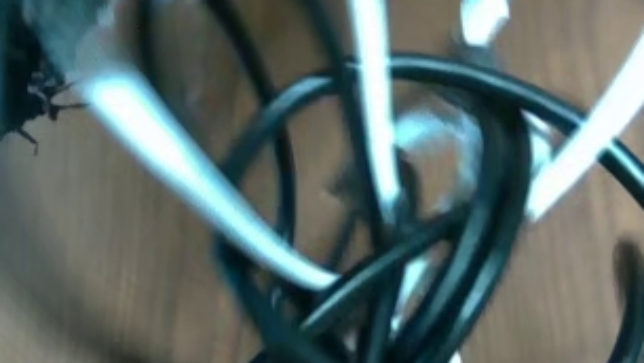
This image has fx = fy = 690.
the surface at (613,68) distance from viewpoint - 29.4cm
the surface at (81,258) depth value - 39.0cm
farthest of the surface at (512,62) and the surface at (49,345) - The surface at (49,345)
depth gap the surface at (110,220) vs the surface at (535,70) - 8.2cm
